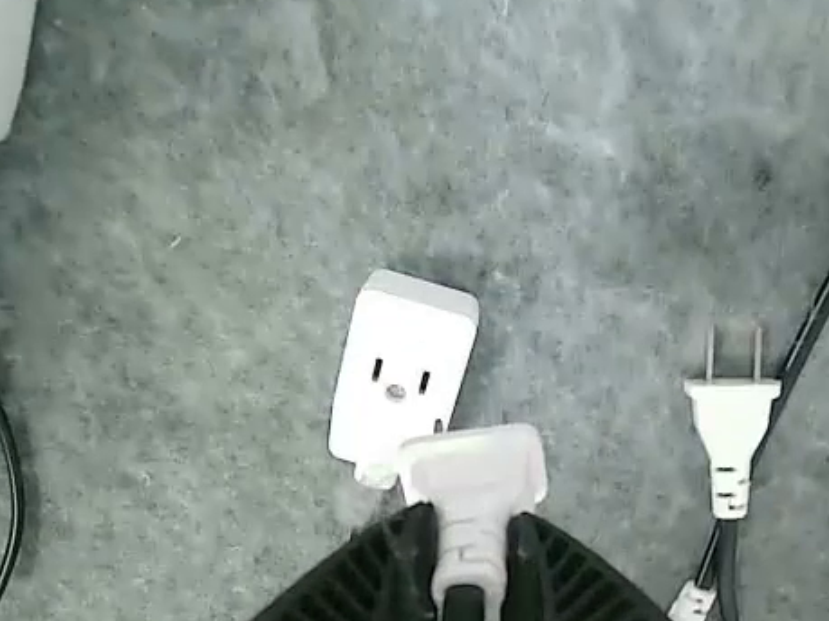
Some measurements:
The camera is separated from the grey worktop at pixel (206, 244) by 21 centimeters.
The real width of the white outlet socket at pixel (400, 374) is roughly 3 centimeters.
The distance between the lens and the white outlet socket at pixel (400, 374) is 20 centimeters.
